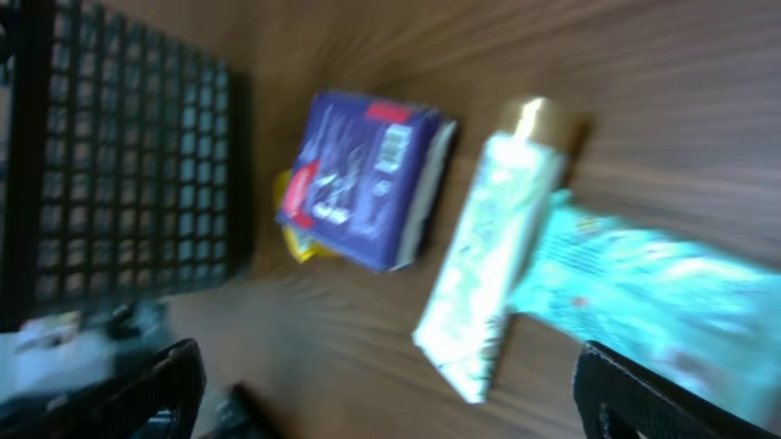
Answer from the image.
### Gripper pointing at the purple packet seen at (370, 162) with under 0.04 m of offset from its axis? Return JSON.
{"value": true}

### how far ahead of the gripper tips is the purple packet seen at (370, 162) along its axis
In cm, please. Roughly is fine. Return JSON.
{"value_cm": 22}

